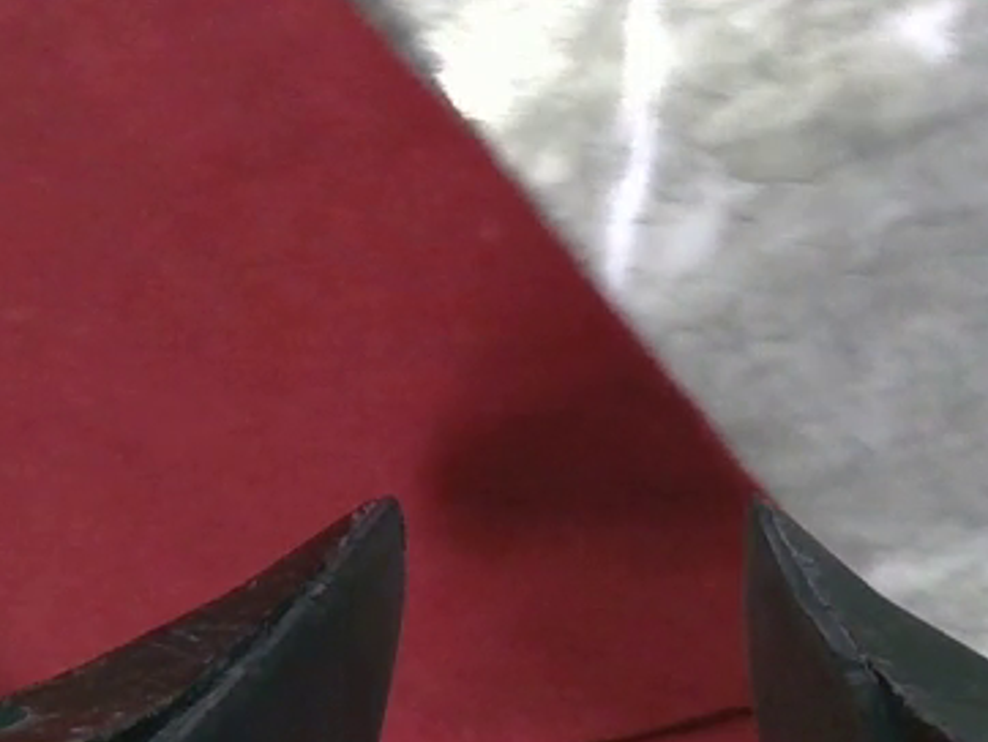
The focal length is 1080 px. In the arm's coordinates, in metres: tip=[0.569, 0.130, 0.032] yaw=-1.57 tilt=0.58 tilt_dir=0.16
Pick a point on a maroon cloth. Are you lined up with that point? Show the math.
Maroon cloth: pixel (113, 276)
Going straight down, the gripper lands at: (578, 496)
Offset right in the picture ≈ -0.067 m
Offset up in the picture ≈ 0.033 m
Picture right, in the arm's axes = (cos(yaw), sin(yaw)) = (cos(-1.57), sin(-1.57)) = (0.001, -1.000)
Picture up, in the arm's axes = (-sin(yaw), cos(yaw)) = (1.000, 0.001)
Move = offset right × picture right + offset up × picture up = -0.067 × (0.001, -1.000) + 0.033 × (1.000, 0.001) = (0.033, 0.067) m
Target = tip + move = (0.569, 0.130) + (0.033, 0.067) = (0.602, 0.197) m
Distance to move = √(0.033² + 0.067²) = 0.075 m
Lined up (within 0.02 m)? 0.075 ≥ 0.02, so no
